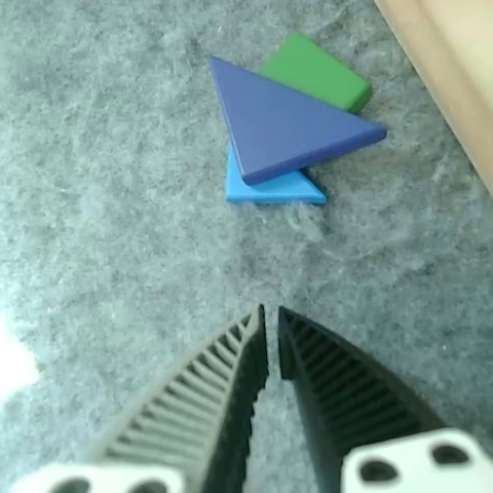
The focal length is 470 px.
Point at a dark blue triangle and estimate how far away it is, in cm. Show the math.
Location: (289, 125)
Opposite edges: (263, 181), (299, 92)
Apparent span = sqrt((299 - 263)^2 + (181 - 92)^2) = 96 px
True span ≈ 3.0 cm
Depth = focal length * true span / apparent span = 470 * 3.0 / 96 = 14.7 cm
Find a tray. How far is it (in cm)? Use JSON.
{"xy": [488, 144], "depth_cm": 14.7}
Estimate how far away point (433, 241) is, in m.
0.146
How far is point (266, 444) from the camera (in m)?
0.147
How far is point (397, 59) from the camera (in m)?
0.158
